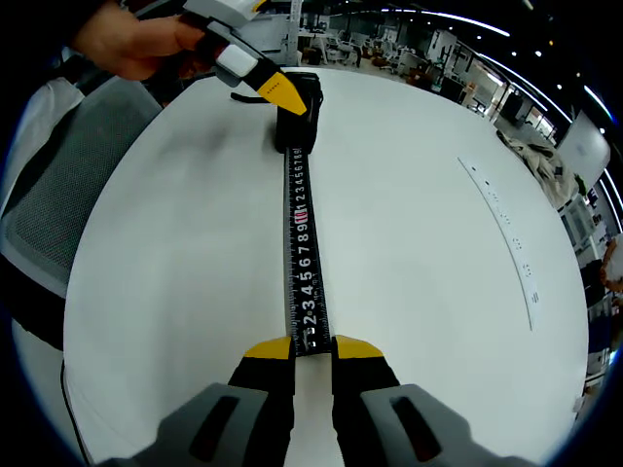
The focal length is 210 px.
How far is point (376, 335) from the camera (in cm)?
13.1
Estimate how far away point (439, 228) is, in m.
0.185
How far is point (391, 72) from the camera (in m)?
3.286
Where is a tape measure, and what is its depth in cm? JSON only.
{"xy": [306, 289], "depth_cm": 12.9}
